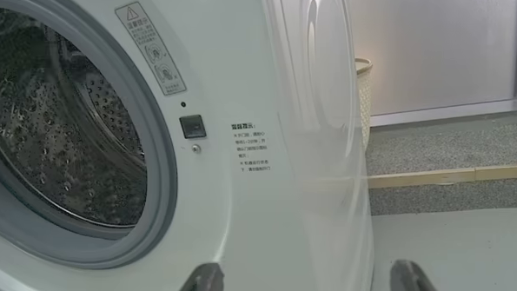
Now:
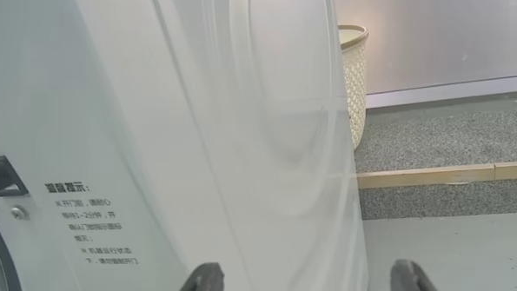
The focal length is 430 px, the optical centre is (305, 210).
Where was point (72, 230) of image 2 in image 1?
[238, 151]
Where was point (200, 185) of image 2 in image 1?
[300, 132]
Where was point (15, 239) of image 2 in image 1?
[185, 168]
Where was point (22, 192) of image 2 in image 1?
[203, 135]
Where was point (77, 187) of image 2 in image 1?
[248, 125]
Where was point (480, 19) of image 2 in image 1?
[464, 54]
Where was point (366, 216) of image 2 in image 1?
[371, 212]
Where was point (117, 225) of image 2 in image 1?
[264, 147]
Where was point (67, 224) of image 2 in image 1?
[236, 147]
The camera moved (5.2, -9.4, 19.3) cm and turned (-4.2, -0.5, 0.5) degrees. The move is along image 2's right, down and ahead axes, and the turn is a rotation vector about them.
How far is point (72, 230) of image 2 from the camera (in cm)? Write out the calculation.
Same point in image 1: (238, 151)
Lens distortion: small
Without the rotation = (238, 151) rotated by (4.2, 0.5, -0.5) degrees = (240, 119)
Disparity in x = 240 - 72 = 168 px
Pixels from centre = 240 - 305 = -65 px
Depth = (focal length · move right - pixels from centre · move ahead) / disparity = (430 · 5.2 - (-65) · 19.3) / 168 = (2236 - (-1254.5)) / 168 = 3490.5 / 168 = 20.8 cm
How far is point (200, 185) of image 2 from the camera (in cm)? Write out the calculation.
Same point in image 1: (300, 132)
Lens distortion: small
Without the rotation = (300, 132) rotated by (4.2, 0.5, -0.5) degrees = (303, 99)
Disparity in x = 303 - 200 = 103 px
Pixels from centre = 303 - 305 = -2 px
Depth = (focal length · move right - pixels from centre · move ahead) / disparity = (430 · 5.2 - (-2) · 19.3) / 103 = (2236 - (-38.6)) / 103 = 2274.6 / 103 = 22.1 cm
